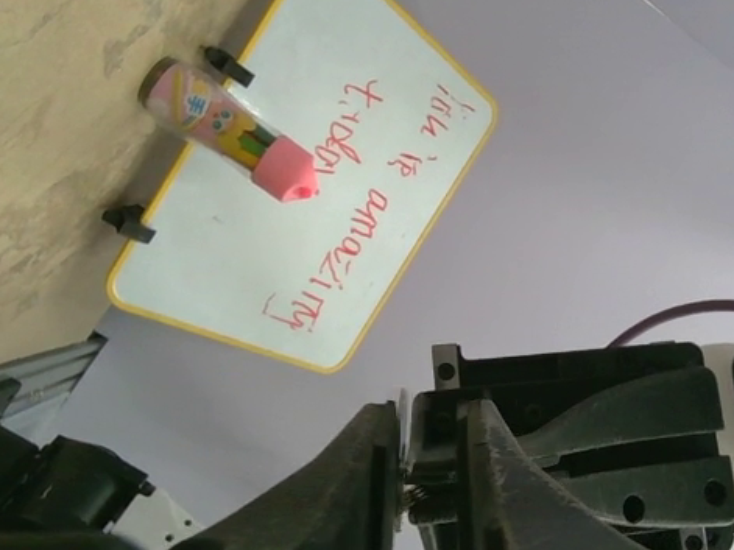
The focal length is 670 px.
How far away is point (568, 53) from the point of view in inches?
33.15

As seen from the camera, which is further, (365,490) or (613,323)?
(613,323)

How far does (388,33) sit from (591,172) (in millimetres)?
360

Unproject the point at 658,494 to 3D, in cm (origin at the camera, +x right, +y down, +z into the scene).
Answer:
(9.0, 6.8, 19.4)

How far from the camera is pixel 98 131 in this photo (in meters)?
0.48

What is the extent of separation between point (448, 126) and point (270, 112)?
0.20m

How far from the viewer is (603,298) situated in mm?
838

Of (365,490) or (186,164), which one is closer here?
(365,490)

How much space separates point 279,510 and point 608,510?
0.14 m

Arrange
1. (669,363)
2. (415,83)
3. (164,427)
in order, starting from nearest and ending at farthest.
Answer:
(669,363) → (415,83) → (164,427)

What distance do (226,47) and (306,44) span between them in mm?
65

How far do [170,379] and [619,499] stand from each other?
70.5 cm

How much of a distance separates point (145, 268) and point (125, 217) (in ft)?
0.18

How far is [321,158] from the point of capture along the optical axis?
0.63 meters

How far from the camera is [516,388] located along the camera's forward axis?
221 mm

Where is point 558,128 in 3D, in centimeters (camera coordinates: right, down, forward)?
(24.7, -18.8, 84.0)

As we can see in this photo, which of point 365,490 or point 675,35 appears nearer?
point 365,490

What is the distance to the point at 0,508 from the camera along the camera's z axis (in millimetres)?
498

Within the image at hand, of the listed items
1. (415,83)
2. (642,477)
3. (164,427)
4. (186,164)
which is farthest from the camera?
(164,427)

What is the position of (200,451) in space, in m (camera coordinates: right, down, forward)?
(-0.194, 0.209, 0.823)

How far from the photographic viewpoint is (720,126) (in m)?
0.85

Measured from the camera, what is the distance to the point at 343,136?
0.64 metres

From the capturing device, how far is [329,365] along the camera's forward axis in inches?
29.20
